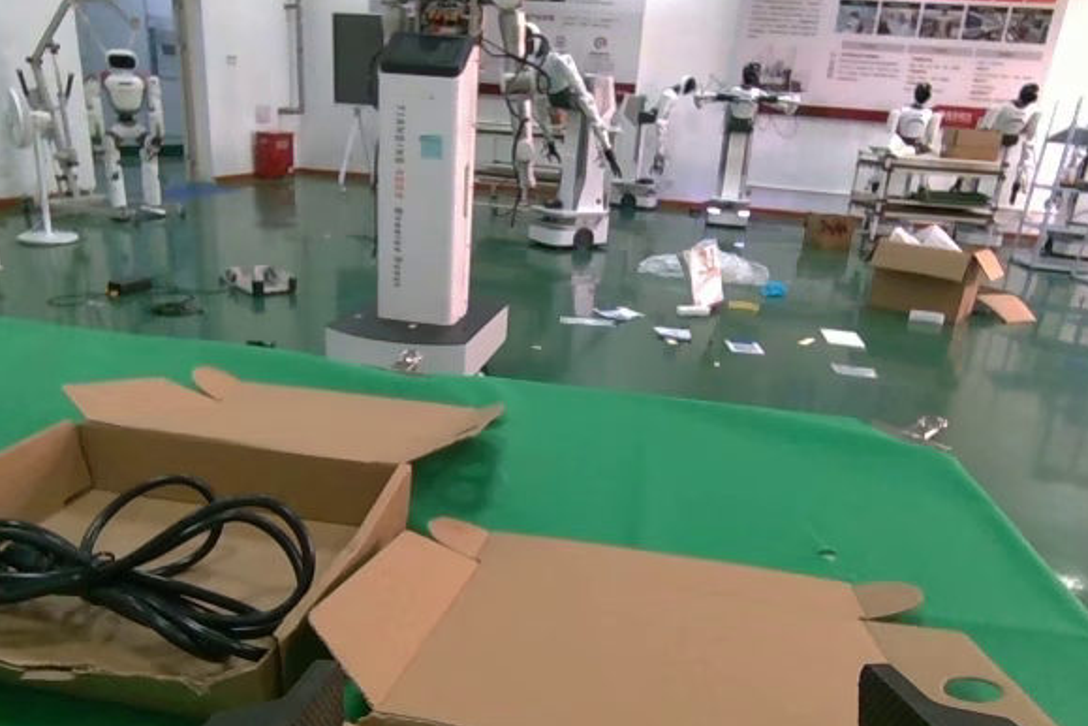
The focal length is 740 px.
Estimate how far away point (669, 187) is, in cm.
677.1
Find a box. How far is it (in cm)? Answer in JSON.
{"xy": [318, 450], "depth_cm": 51.3}
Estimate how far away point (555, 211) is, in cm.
561.6
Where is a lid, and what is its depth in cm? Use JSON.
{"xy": [288, 418], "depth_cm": 63.3}
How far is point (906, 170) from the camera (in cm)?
580.7
